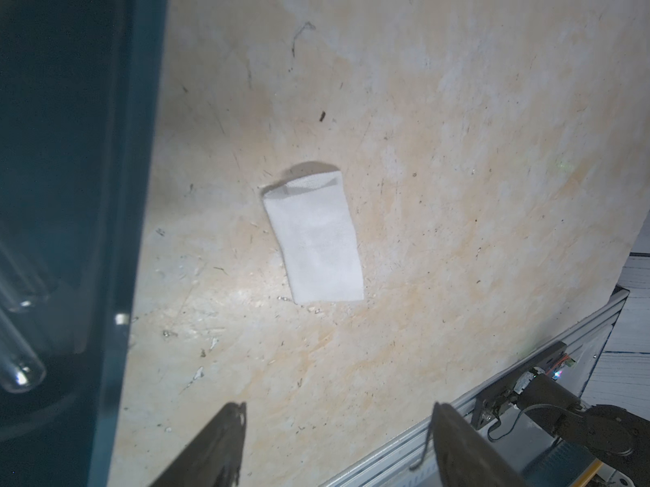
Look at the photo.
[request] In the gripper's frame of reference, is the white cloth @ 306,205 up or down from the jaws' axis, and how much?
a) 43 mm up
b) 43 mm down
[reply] a)
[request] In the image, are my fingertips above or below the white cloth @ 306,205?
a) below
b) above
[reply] a)
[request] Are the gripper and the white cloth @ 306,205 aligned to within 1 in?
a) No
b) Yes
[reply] a)
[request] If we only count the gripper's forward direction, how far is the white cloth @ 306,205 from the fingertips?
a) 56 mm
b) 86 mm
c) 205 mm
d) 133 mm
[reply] b)
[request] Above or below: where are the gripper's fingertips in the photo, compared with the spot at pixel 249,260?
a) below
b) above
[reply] a)
